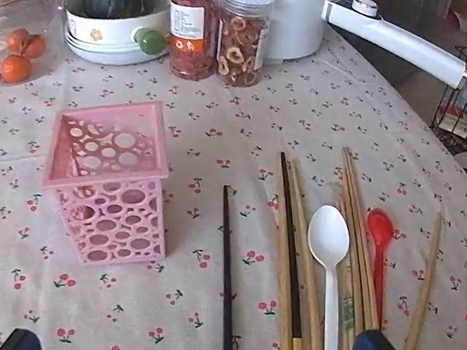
closer one? the red spoon at (380, 226) / the pink perforated holder at (119, 207)
the pink perforated holder
Teleop here, how wide is the pink perforated holder at (119, 207) so I can set the jaws? I need it in inches. A rough figure will do.
3 inches
Could you tell me how long the pink perforated holder at (119, 207) is in the real world? I need it in inches. A rough figure will do.
5 inches
